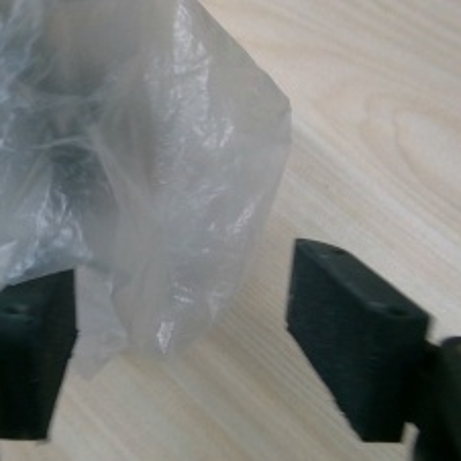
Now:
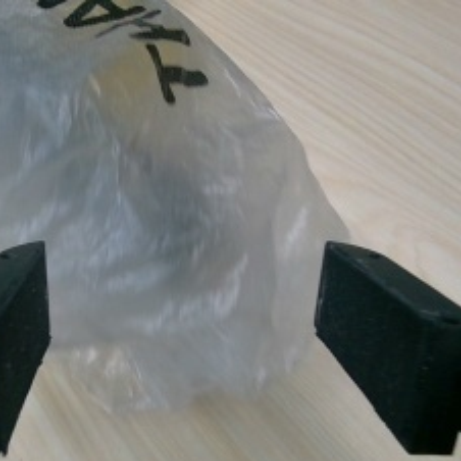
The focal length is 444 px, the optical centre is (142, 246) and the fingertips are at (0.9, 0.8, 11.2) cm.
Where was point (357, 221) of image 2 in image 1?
[318, 97]
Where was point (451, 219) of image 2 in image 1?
[438, 77]
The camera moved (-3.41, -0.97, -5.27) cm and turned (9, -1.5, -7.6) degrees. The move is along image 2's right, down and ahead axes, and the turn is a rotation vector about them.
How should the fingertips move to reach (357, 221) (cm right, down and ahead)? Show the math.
Match in image 1: (318, 97)
Lens distortion: small
Corrected for the turn = (318, 97) rotated by (-9, 1.5, 7.6) degrees = (338, 194)
Disparity in y = 194 - 221 = -27 px
Pixels from centre = 194 - 246 = -52 px
Depth = (focal length · move down - pixels from centre · move ahead) / disparity = (444 · (-0.97) - (-52) · (-5.27)) / (-27) = (-430.68 - 274.04) / (-27) = -704.72 / (-27) = 26.1 cm
Right of the camera = (x - centre x) · depth / focal length = (357 - 142) · 26.1 / 444 = 12.6 cm
Down from the camera = (y - centre y) · depth / focal length = (221 - 246) · 26.1 / 444 = -1.5 cm
From the fingertips = (right, down, depth) - fingertips = (12.6, -1.5, 26.1) - (0.9, 0.8, 11.2) = (11.7, -2.3, 14.9) cm
Would closing now pinch that exact spot? no
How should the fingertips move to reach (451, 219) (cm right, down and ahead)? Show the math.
Match in image 1: (438, 77)
Lens distortion: small
Corrected for the turn = (438, 77) rotated by (-9, 1.5, 7.6) degrees = (458, 190)
Disparity in y = 190 - 219 = -29 px
Pixels from centre = 190 - 246 = -56 px
Depth = (focal length · move down - pixels from centre · move ahead) / disparity = (444 · (-0.97) - (-56) · (-5.27)) / (-29) = (-430.68 - 295.12) / (-29) = -725.8 / (-29) = 25.0 cm
Right of the camera ≈ 17.6 cm
Down from the camera ≈ -1.5 cm
From the fingertips = (right, down, depth) - fingertips = (17.6, -1.5, 25.0) - (0.9, 0.8, 11.2) = (16.7, -2.3, 13.8) cm
Would closing now pinch that exact spot? no
